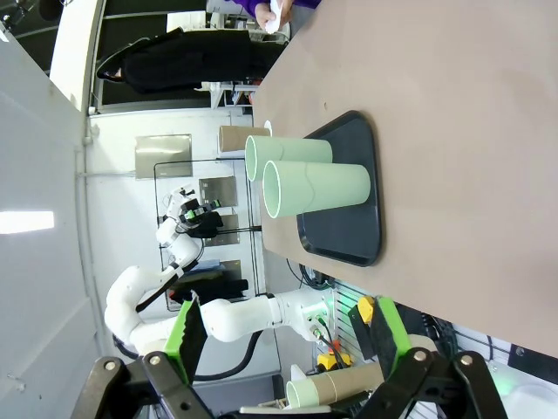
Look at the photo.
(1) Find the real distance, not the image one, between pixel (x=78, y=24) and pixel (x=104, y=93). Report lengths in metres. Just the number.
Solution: 1.155
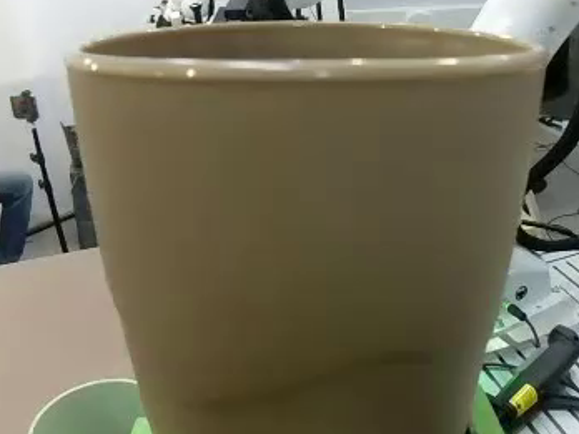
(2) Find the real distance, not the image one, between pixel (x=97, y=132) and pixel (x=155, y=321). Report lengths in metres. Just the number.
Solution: 0.026
